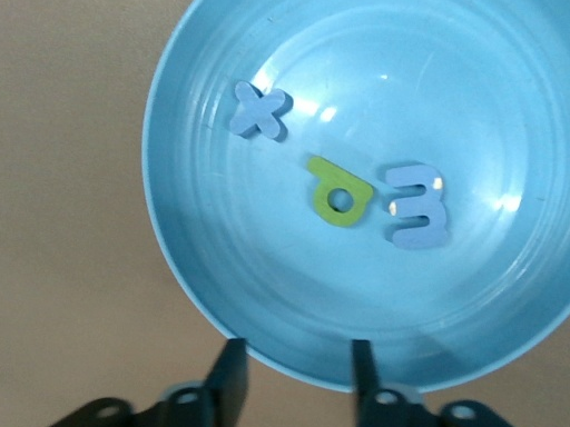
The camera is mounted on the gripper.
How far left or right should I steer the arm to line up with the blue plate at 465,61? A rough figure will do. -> Right by 71 mm.
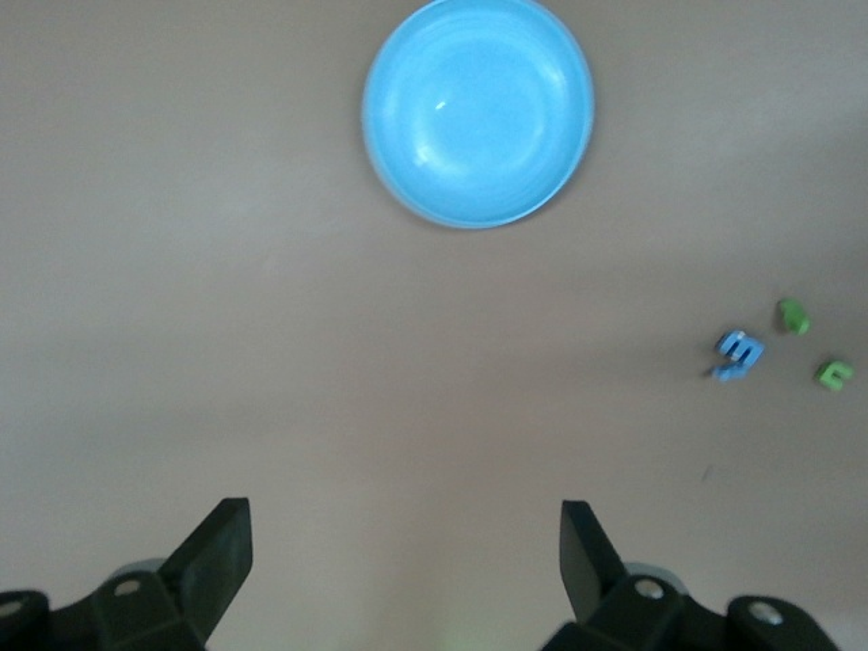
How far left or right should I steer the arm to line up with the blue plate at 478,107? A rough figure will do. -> Right by 46 mm.
